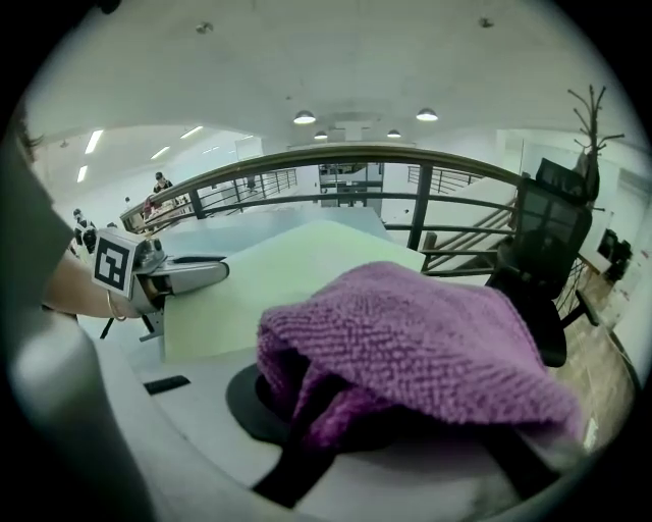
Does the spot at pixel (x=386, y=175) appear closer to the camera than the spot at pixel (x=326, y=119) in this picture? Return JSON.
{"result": false}
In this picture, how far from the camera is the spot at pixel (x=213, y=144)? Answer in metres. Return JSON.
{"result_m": 3.65}
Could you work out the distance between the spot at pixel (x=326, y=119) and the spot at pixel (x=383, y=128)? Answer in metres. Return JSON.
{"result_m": 2.11}
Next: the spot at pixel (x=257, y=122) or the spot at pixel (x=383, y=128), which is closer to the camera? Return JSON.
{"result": "spot at pixel (x=257, y=122)"}
